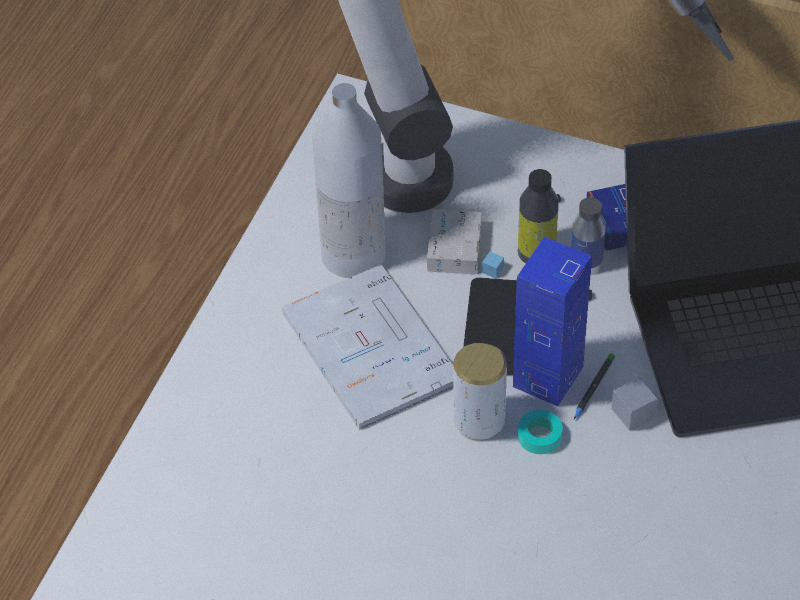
Q: Camera-to-bottle seen at 349,186 range?
A: 2.65 m.
Q: What's the camera's distance to the cube seen at 634,403?
A: 2.60 m.
Q: Pixel 139,224 further away than the can seen at 479,390? Answer yes or no.
A: Yes.
Q: Quick one: depth of pixel 111,507?
A: 2.56 m.
